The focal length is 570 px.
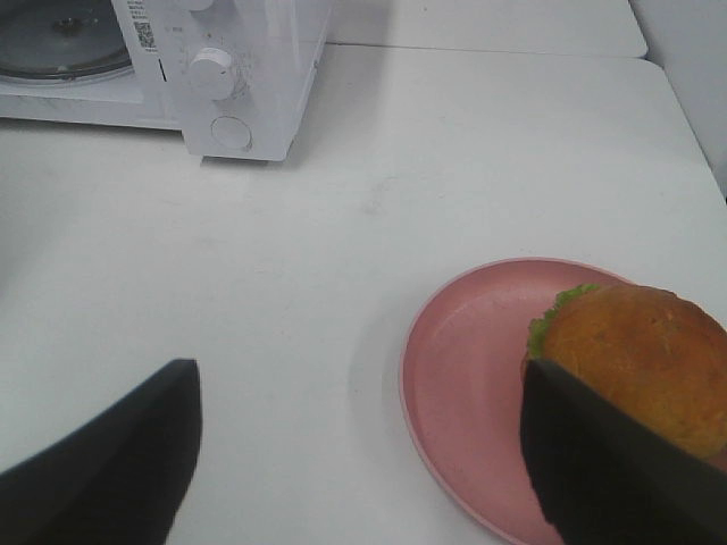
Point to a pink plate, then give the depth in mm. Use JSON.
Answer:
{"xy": [466, 376], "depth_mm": 379}

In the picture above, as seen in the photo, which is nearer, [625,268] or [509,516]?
[509,516]

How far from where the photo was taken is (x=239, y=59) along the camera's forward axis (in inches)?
17.73

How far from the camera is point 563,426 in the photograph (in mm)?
101

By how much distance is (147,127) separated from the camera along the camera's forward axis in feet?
1.91

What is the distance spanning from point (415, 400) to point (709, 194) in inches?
13.61

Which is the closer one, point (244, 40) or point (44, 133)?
point (244, 40)

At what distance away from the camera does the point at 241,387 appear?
15.12 inches

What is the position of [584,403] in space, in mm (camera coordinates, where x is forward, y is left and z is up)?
(99, -38, -26)

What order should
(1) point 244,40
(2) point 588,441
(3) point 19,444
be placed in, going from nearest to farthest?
(2) point 588,441 < (3) point 19,444 < (1) point 244,40

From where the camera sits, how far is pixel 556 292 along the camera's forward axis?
1.379 ft

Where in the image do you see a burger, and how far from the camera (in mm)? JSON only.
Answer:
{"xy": [636, 357], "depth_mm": 285}

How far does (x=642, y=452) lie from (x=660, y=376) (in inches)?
8.74

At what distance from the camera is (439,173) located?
0.54m

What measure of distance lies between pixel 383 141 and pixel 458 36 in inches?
9.07

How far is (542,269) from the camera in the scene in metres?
0.42

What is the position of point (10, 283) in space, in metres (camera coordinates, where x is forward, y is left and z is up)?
(0.447, 0.275, -0.025)

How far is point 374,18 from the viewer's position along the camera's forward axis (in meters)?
0.74

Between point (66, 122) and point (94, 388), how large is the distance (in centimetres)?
29.2
